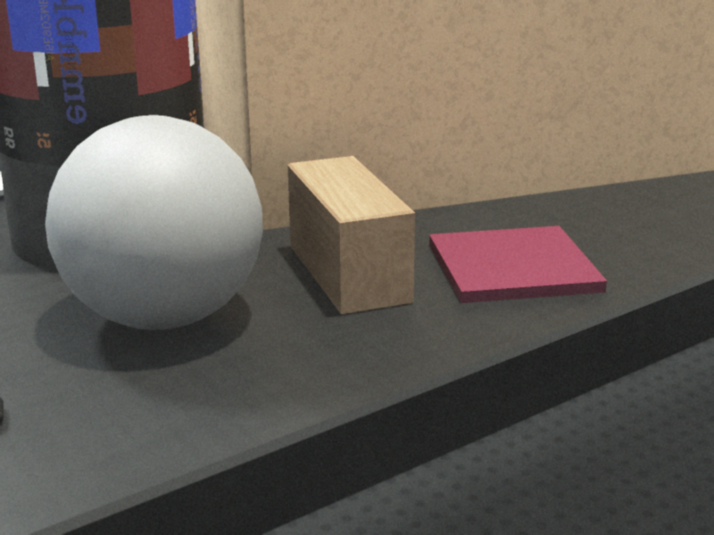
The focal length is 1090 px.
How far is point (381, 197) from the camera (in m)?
0.36
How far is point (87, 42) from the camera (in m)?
0.35
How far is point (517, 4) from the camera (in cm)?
42.2
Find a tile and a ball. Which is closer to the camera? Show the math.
Tile: pixel (515, 264), depth ≈ 38.1 cm
Ball: pixel (153, 222), depth ≈ 30.8 cm
Compare the depths: 30.8 < 38.1
Answer: ball
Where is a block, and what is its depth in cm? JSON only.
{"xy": [352, 234], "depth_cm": 34.5}
